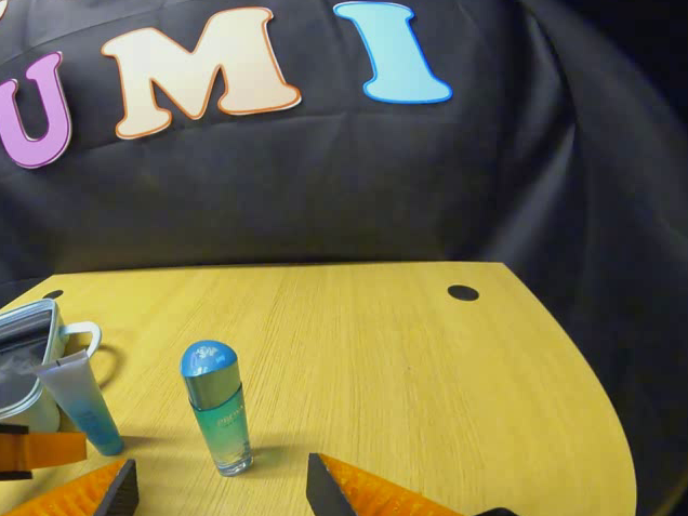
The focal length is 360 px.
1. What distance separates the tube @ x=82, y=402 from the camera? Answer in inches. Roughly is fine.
8
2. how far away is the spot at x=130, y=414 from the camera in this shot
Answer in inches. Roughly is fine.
11
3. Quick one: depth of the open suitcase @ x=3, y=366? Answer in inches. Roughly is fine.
12
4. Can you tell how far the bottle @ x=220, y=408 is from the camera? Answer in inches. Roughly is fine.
8
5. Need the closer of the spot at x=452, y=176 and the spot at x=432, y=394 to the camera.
spot at x=432, y=394
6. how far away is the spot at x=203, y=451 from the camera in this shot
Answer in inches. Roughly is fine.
10
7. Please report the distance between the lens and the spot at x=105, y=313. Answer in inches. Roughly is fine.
21
